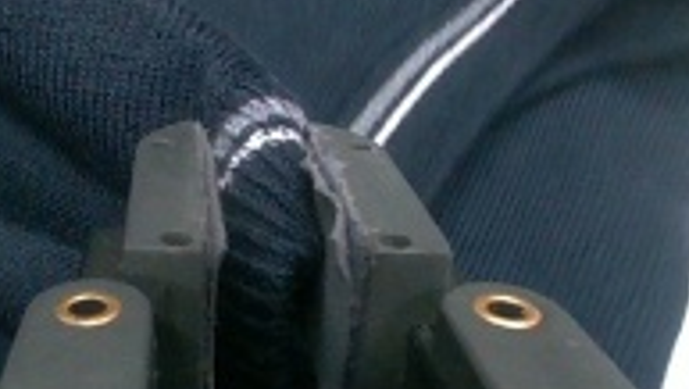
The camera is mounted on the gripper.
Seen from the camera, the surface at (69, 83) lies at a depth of 12.6 cm.
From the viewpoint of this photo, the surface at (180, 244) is 7.7 cm away.
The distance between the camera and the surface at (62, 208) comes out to 13.6 cm.
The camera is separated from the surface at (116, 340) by 6.5 cm.
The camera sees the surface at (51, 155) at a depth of 13.9 cm.
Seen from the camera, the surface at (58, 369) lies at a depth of 6.1 cm.
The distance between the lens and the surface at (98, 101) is 12.6 cm.
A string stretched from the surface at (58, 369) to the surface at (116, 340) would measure 0.6 cm.
